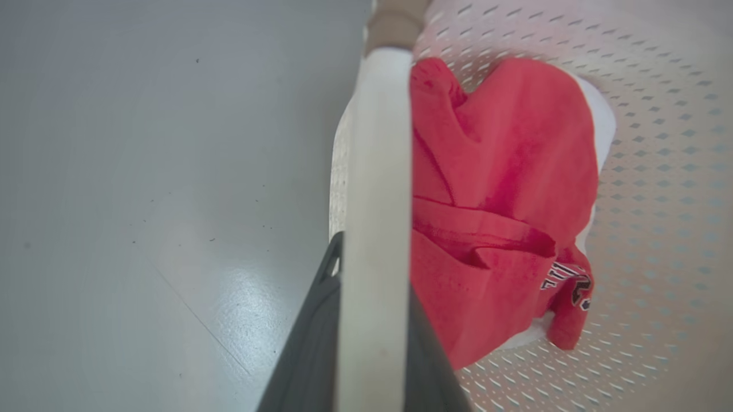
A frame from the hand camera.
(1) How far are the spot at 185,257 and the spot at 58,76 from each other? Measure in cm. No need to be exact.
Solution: 14
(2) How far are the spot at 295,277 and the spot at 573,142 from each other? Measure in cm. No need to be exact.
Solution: 20
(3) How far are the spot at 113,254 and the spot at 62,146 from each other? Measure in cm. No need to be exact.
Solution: 8
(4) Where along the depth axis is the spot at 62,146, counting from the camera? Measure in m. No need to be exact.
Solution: 0.16
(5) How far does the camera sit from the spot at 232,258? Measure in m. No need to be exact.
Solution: 0.20
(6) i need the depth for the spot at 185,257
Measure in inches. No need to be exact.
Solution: 7
